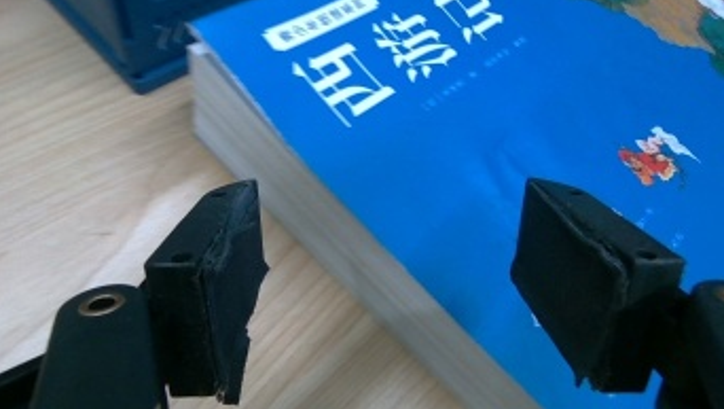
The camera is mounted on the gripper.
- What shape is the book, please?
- The book is a thick rectangular block.
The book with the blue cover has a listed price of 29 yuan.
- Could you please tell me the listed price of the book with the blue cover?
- 29 yuan
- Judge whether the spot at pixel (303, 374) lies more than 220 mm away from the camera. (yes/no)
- No
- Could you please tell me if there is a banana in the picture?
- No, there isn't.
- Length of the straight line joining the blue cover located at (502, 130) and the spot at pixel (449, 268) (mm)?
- 59 mm
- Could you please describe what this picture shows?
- A thick blue book with white Chinese characters on its cover lies on a light wooden surface between two black gripper fingers, with part of a dark blue object behind it.
